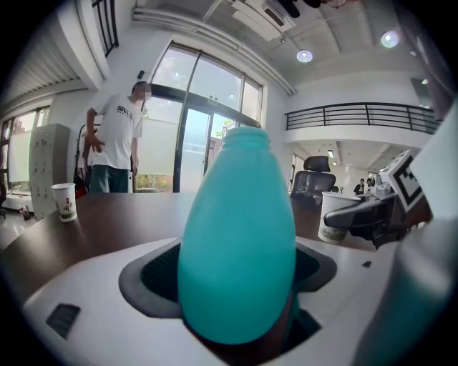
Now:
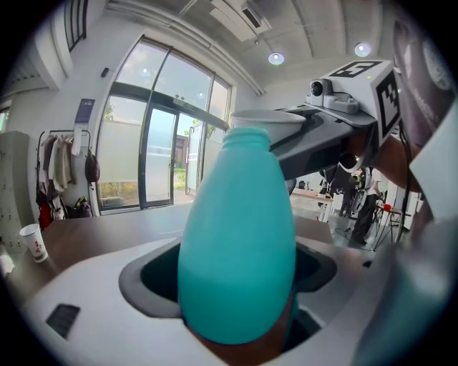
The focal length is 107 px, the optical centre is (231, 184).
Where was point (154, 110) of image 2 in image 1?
[189, 110]
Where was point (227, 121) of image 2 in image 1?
[260, 120]
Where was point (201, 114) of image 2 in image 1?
[234, 113]
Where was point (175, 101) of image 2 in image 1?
[209, 102]
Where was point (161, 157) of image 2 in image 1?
[196, 154]
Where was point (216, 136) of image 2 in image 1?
hidden
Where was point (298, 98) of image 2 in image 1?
[329, 96]
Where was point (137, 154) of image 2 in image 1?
[173, 151]
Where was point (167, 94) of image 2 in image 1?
[202, 94]
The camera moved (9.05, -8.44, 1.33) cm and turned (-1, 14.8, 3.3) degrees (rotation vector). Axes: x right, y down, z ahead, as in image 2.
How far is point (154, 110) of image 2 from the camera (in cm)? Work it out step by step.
In image 1: (189, 110)
Lens distortion: too large to triangulate
Depth by eye ≈ 181.8 cm
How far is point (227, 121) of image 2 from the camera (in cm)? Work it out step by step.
In image 1: (260, 120)
Lens distortion: too large to triangulate
Depth by eye ≈ 338.5 cm
